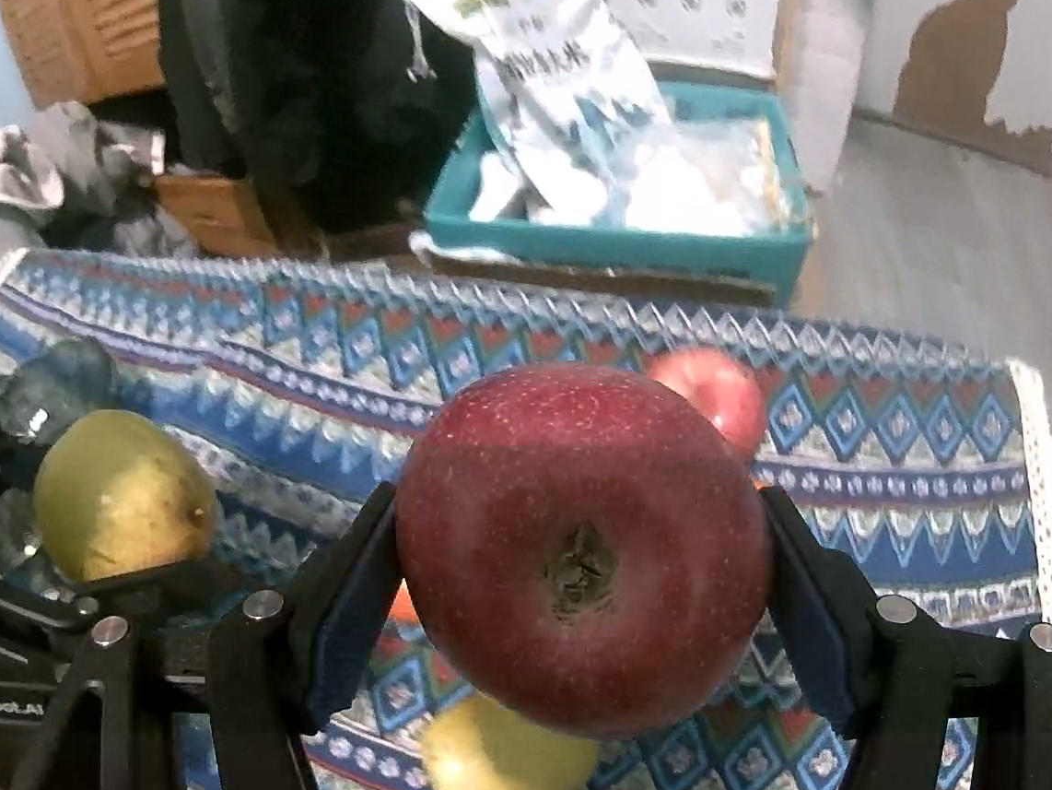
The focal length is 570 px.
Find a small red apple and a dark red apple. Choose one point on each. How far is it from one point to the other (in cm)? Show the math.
Small red apple: at (707, 378), depth ≈ 28.9 cm
Dark red apple: at (584, 552), depth ≈ 8.1 cm
Difference in the image plane ≈ 6.7 cm
Depth difference = 28.9 − 8.1 = 20.8 cm
Straight-line distance = √(difference in the image plane² + depth difference²) = √(6.7² + 20.8²) = 21.9 cm
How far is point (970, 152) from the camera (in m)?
1.270
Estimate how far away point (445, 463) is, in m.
0.092
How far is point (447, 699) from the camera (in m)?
0.245
